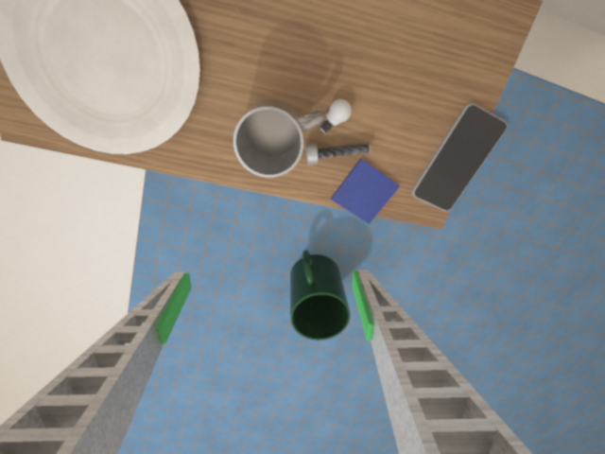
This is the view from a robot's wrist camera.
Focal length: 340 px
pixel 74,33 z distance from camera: 42.1cm.
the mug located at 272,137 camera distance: 48.5cm.
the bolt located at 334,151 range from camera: 48.2cm.
